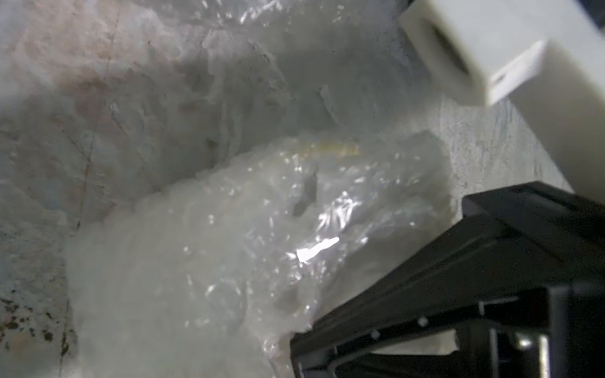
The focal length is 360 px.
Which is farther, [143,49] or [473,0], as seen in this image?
[143,49]

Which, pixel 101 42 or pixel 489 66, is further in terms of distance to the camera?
pixel 101 42

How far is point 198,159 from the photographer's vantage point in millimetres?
153

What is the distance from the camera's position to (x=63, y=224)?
0.376 ft

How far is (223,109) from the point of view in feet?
0.538

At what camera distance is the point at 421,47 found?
110 millimetres

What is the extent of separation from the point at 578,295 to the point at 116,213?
14.4 centimetres

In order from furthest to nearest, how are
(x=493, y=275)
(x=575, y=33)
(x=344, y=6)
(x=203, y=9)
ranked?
(x=344, y=6), (x=203, y=9), (x=493, y=275), (x=575, y=33)

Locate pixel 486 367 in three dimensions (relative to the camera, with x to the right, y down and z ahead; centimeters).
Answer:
(5.5, 5.2, 11.6)

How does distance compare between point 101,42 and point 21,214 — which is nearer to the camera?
point 21,214

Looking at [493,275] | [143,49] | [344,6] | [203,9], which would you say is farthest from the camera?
[344,6]

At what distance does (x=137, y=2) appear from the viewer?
0.466 feet

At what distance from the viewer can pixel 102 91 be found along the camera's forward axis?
129 mm

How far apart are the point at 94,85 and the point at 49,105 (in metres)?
0.018

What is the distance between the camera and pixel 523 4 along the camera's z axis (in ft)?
0.303

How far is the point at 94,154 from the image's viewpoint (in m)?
0.125

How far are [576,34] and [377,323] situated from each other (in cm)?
8.2

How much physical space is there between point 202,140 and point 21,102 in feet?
0.226

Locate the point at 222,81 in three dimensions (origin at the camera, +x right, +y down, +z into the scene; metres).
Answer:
(-0.038, -0.046, 0.165)

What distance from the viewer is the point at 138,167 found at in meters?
0.135

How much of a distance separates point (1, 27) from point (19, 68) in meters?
0.013

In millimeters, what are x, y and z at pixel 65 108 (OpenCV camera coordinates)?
(-86, -28, 120)

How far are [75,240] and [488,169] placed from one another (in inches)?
12.42
